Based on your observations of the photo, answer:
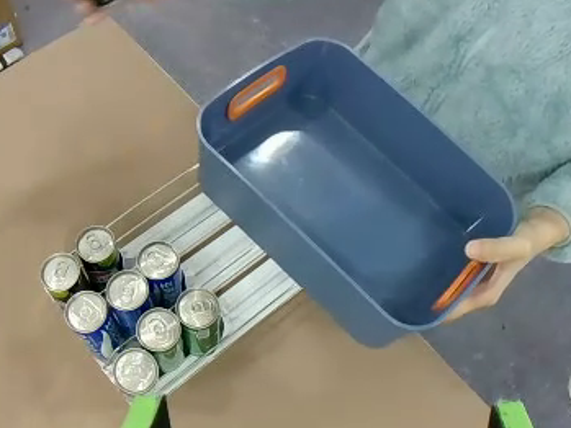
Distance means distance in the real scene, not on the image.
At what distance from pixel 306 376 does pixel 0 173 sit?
1.921ft

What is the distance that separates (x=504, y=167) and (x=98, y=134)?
25.04 inches

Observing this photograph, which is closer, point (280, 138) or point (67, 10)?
point (280, 138)

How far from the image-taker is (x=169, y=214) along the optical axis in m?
0.881

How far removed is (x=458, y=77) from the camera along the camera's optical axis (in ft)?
2.351

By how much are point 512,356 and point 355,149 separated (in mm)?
1353

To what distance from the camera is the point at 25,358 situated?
2.483 ft

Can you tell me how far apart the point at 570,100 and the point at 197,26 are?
6.199 feet

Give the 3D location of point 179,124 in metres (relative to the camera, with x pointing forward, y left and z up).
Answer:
(0.964, 0.178, 0.149)

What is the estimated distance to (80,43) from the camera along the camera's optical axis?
1.034 m

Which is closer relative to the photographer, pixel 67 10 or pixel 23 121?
pixel 23 121

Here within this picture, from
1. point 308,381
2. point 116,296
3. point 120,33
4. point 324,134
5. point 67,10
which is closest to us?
point 116,296

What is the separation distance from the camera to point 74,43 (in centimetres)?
103.5

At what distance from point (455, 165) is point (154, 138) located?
1.680 feet

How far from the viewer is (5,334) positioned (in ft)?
2.523

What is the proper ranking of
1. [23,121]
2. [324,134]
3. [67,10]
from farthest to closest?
[67,10], [23,121], [324,134]

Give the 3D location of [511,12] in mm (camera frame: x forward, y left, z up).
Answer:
(614, -255, 235)

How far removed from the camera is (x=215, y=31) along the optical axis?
2.265 m

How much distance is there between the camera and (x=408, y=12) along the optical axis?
739 millimetres

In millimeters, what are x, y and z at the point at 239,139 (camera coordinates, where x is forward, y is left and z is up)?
(682, 54, 87)

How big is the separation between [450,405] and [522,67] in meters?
0.471

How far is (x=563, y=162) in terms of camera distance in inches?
27.94

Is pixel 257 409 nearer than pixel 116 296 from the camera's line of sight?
No
